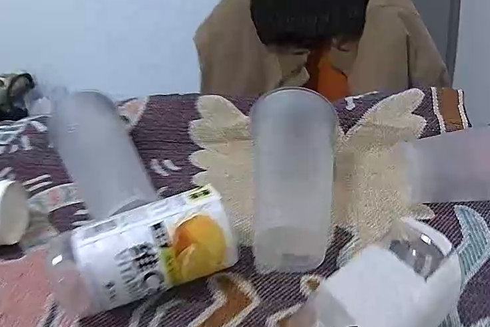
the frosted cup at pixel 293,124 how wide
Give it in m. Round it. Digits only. 0.06
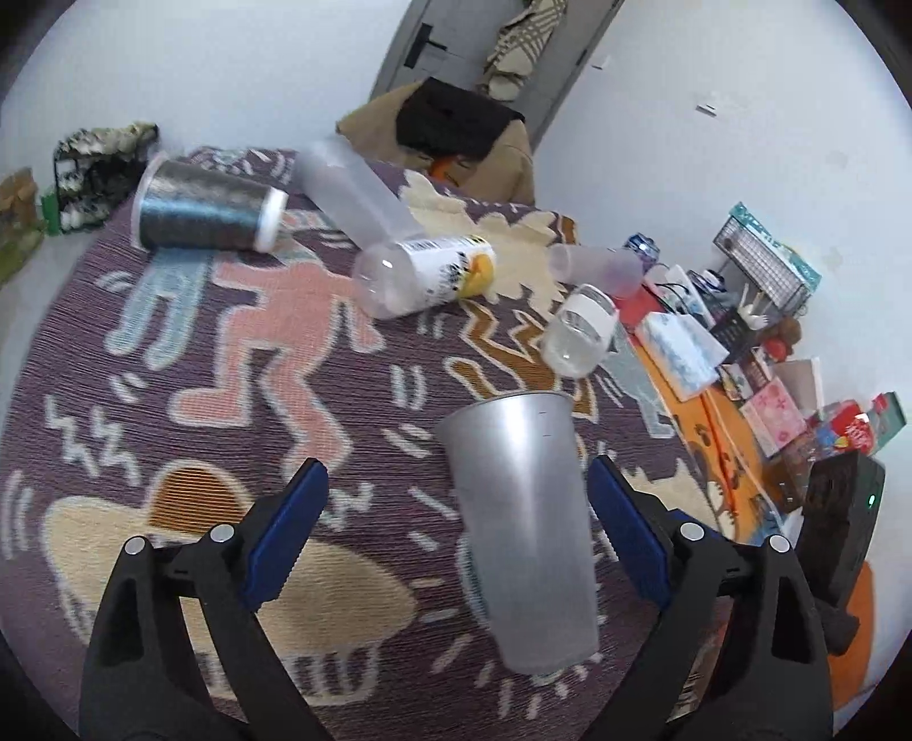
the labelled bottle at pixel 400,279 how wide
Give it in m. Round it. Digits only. 0.06
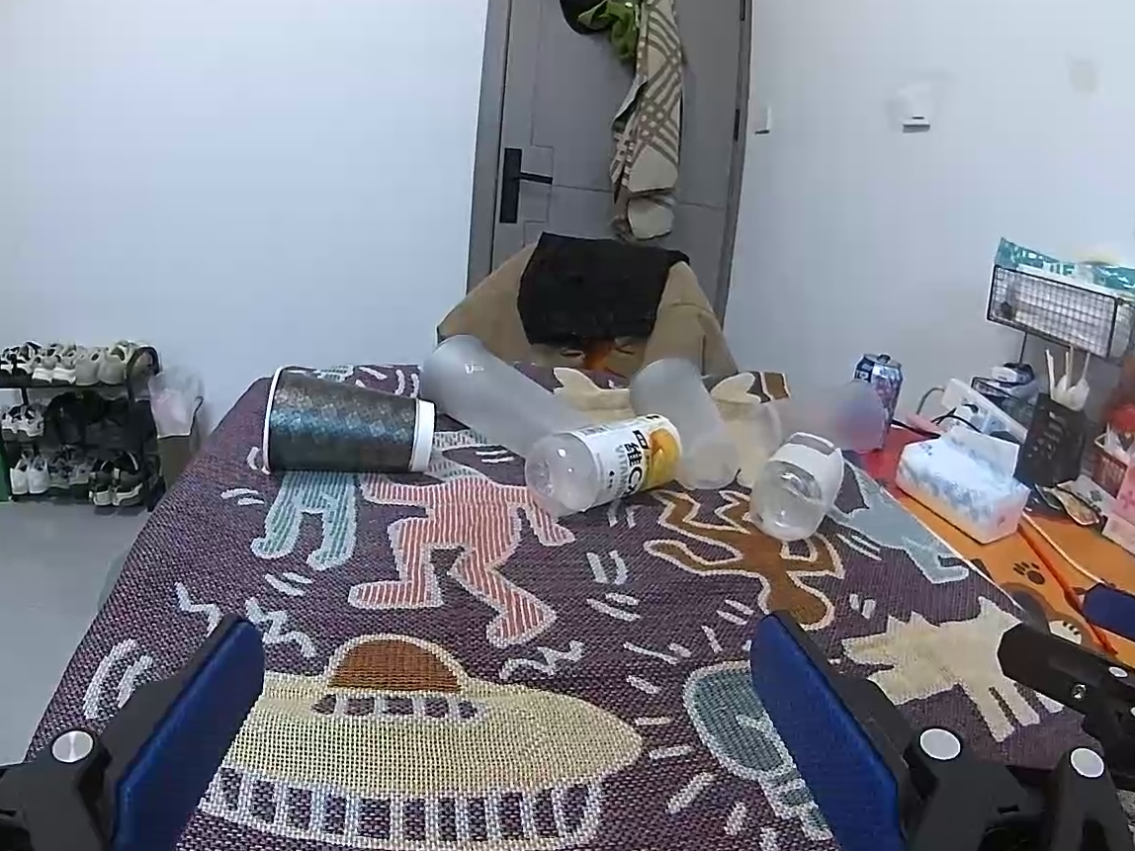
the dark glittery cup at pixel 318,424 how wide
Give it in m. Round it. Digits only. 0.07
